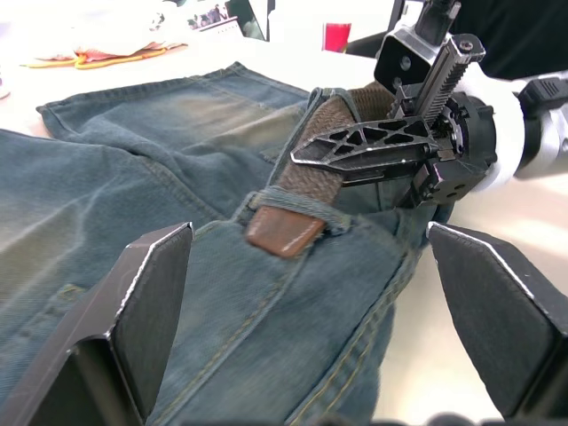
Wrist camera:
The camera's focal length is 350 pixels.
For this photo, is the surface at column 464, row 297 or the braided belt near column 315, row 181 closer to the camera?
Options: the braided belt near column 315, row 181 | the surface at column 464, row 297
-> the surface at column 464, row 297
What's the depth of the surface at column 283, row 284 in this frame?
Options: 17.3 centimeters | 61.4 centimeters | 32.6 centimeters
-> 17.3 centimeters
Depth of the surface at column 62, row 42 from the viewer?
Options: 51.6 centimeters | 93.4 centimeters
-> 51.6 centimeters
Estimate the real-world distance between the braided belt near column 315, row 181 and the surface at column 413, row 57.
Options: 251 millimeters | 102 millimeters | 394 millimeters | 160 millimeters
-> 102 millimeters
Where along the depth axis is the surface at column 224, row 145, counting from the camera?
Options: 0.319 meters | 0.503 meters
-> 0.319 meters
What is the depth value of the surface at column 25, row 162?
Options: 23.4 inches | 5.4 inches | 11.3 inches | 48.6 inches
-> 11.3 inches
